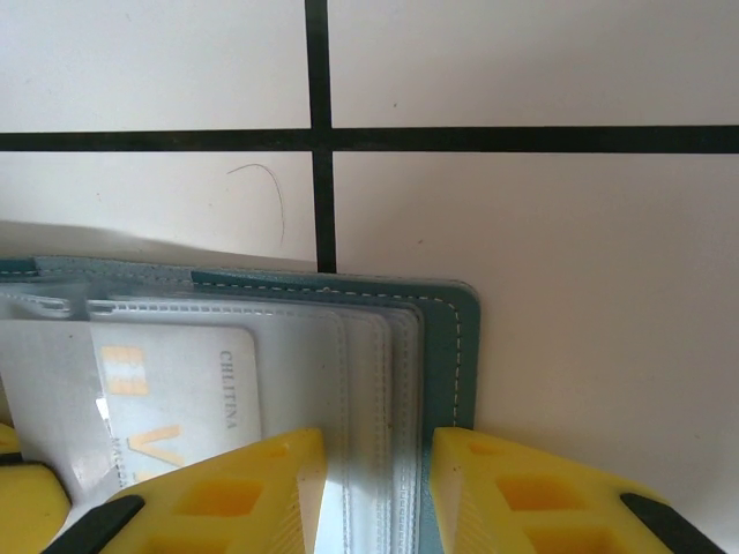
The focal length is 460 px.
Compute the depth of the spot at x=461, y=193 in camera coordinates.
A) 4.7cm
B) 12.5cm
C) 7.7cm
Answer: C)
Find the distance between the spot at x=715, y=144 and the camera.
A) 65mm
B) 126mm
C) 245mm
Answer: A)
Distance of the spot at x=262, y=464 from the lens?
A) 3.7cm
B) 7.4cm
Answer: B)
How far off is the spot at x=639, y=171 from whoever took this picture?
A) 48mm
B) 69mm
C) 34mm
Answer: B)
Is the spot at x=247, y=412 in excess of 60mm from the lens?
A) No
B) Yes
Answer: B)
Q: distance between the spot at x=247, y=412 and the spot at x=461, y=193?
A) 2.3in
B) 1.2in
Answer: A)
